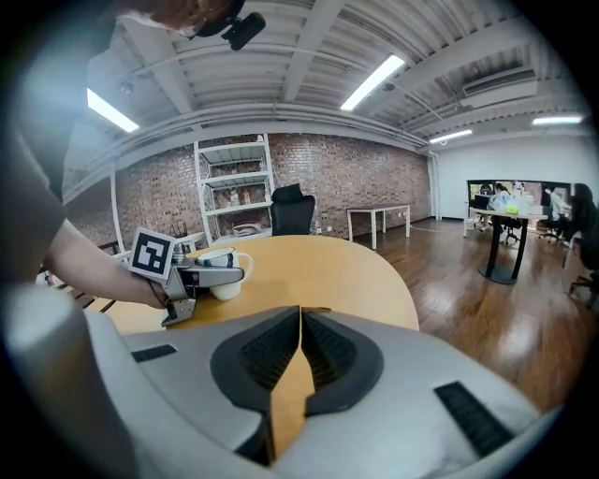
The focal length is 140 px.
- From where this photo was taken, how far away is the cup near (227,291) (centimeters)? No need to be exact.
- The cup near (227,291) sits about 25 centimeters away.
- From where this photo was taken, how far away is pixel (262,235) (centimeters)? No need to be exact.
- Pixel (262,235) sits about 194 centimeters away.
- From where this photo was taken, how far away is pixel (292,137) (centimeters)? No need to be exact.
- Pixel (292,137) sits about 241 centimeters away.
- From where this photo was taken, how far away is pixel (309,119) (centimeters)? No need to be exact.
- Pixel (309,119) sits about 215 centimeters away.
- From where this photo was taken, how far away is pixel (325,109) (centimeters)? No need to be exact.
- Pixel (325,109) sits about 193 centimeters away.
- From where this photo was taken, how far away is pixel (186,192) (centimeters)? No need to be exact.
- Pixel (186,192) sits about 203 centimeters away.
